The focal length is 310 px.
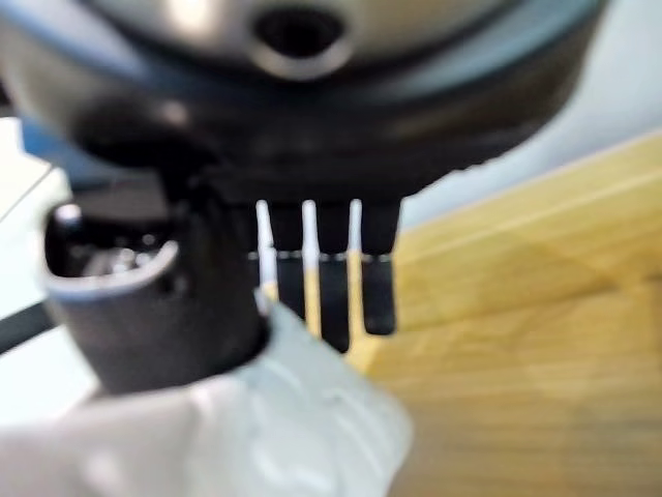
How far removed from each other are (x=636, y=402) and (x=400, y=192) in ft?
0.428

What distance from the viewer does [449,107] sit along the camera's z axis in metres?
0.051

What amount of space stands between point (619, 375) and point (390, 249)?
0.112 meters

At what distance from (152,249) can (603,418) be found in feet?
0.542

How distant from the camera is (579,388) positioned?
0.134 meters

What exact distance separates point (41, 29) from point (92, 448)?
0.215 feet

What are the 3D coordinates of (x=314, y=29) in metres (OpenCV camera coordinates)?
(-0.002, -0.031, 0.042)

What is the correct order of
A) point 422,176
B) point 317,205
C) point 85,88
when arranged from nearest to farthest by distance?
point 85,88
point 422,176
point 317,205

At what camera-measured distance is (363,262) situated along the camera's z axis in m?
0.124

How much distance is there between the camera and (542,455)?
120mm

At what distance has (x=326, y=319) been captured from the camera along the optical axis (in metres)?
0.128

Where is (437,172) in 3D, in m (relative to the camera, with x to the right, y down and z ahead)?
(0.023, -0.018, 0.066)

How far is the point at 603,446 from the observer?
0.364 ft

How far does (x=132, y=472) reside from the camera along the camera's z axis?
5.5 centimetres

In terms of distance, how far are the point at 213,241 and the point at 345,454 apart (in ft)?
0.186

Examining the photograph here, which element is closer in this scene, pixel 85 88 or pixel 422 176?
pixel 85 88

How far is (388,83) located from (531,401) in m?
0.155

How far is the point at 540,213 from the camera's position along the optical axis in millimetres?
178

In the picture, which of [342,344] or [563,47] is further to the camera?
[342,344]

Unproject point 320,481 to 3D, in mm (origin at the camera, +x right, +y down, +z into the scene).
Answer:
(-2, 49, 68)

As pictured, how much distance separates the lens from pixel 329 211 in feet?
0.365

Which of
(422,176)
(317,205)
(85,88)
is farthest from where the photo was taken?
(317,205)

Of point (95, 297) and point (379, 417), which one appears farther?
point (379, 417)
